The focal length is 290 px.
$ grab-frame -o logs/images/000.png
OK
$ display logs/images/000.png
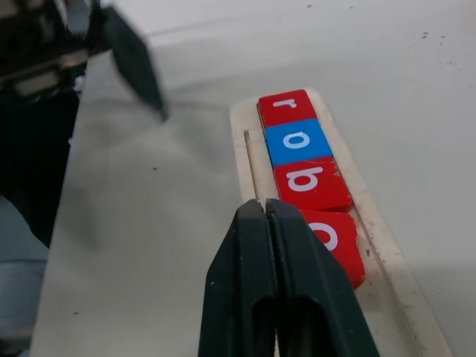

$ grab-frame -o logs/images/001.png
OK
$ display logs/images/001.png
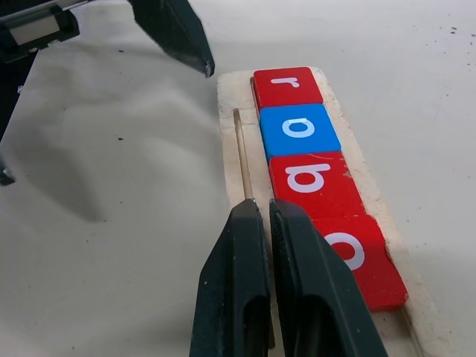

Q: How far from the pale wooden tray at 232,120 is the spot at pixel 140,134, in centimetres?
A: 4.6
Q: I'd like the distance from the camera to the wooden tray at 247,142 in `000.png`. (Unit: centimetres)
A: 18.0
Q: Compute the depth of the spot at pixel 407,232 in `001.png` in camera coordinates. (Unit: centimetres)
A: 11.1
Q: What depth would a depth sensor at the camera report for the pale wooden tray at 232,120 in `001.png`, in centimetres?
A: 14.4
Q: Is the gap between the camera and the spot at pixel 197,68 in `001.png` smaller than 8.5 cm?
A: no
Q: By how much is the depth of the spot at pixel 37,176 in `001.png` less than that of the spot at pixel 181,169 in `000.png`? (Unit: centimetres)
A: 4.5
